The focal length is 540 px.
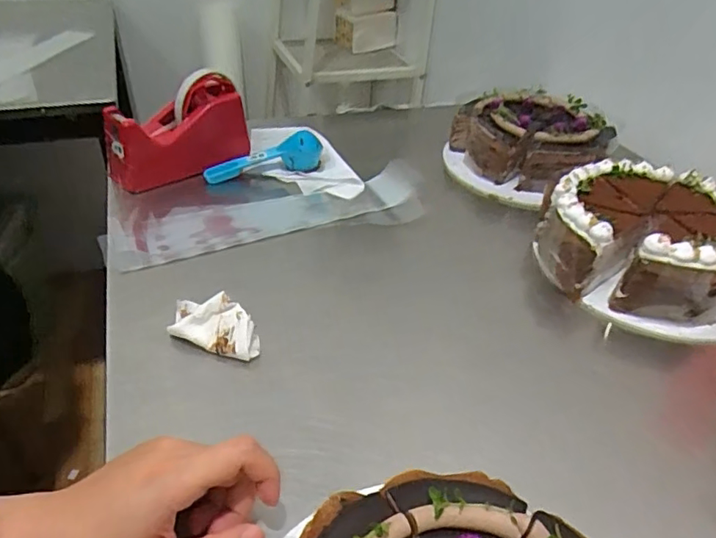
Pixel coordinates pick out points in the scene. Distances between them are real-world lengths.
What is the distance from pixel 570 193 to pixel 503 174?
0.497ft

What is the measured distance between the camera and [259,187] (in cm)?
64.2

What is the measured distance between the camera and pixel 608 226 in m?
0.466

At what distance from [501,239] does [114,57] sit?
1.050m

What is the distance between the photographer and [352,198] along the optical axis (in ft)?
2.013

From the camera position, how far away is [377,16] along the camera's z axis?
1332 millimetres

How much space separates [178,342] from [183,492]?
0.179m

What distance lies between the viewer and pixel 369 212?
59.0cm

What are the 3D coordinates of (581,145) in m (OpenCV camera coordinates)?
(0.251, -0.138, 0.635)

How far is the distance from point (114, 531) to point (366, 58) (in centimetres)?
132.2

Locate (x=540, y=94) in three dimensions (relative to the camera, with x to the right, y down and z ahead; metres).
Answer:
(0.228, -0.218, 0.710)

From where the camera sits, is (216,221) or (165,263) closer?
(165,263)

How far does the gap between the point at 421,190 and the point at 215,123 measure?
0.251 metres

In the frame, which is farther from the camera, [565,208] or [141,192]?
[141,192]

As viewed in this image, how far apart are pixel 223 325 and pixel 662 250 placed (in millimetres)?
356

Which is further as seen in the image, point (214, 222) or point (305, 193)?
point (305, 193)

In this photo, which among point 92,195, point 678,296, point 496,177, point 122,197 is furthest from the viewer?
point 92,195

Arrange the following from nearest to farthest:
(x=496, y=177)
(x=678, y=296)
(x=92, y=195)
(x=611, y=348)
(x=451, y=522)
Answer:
1. (x=451, y=522)
2. (x=678, y=296)
3. (x=611, y=348)
4. (x=496, y=177)
5. (x=92, y=195)

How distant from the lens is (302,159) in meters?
0.641

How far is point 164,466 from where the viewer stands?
26.1 centimetres

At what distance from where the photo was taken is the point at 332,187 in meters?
0.621

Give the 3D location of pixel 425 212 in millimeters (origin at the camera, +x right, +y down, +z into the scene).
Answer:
(71, -60, 585)

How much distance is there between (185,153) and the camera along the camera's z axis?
0.601 m
